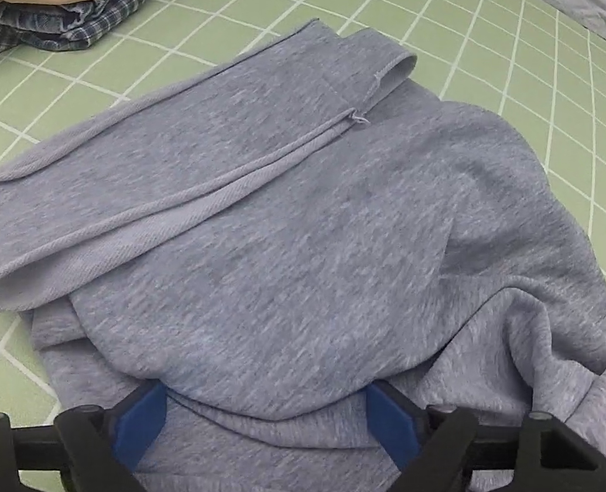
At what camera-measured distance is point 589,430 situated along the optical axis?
0.15 m

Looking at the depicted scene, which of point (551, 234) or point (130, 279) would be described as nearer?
point (130, 279)

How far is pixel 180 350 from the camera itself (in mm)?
139

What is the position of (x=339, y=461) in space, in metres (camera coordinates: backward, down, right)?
(-0.143, 0.077, 0.014)

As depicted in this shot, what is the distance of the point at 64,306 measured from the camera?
146mm

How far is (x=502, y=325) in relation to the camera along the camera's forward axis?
0.524 ft

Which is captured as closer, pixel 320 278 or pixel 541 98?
pixel 320 278

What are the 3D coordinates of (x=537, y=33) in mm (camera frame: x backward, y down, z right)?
(-327, -199, 218)

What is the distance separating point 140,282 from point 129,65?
0.16 meters

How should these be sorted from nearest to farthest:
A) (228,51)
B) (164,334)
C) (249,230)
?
(164,334) → (249,230) → (228,51)

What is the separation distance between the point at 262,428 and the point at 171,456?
35 millimetres

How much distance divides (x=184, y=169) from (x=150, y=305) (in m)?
0.07

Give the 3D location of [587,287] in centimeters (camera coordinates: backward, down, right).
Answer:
(-17.0, 1.6, 13.2)

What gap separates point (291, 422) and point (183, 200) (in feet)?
0.30

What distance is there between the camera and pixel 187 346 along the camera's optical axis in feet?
0.46

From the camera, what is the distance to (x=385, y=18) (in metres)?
0.29

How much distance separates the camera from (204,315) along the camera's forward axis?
145 mm

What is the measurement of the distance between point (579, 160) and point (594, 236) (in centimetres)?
6.1

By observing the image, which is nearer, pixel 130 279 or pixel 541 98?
pixel 130 279

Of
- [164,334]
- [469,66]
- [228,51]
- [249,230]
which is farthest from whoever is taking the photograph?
[469,66]

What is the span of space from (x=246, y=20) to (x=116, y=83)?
0.328ft

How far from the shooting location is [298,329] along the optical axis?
0.14 m

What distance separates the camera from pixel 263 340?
0.467 feet
